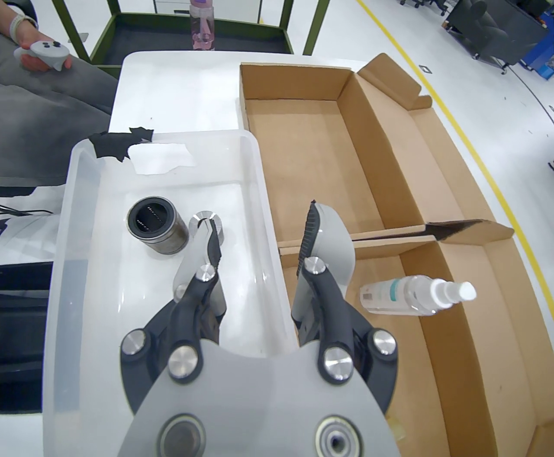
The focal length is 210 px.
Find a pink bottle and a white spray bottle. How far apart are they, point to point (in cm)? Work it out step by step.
Pink bottle: at (201, 26), depth ≈ 63.4 cm
White spray bottle: at (415, 294), depth ≈ 19.4 cm
Difference across the image ≈ 78.7 cm
Depth difference = 63.4 − 19.4 = 44.0 cm
Straight-line distance = √(difference across the image² + depth difference²) = √(78.7² + 44.0²) = 90.2 cm
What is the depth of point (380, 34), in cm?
194.3
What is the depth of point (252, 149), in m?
0.243
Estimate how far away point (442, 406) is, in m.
0.243
